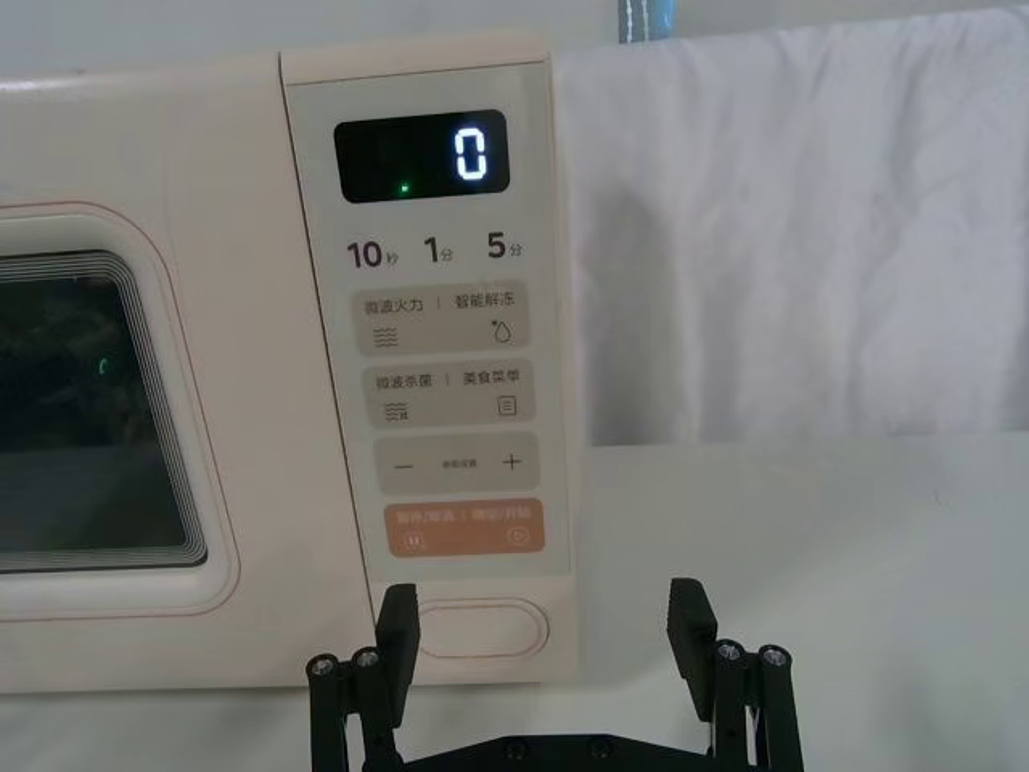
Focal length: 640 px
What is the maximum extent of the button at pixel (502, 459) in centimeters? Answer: 5.8
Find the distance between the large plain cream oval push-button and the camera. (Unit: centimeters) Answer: 25.0
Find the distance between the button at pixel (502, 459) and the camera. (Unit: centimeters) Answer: 22.5
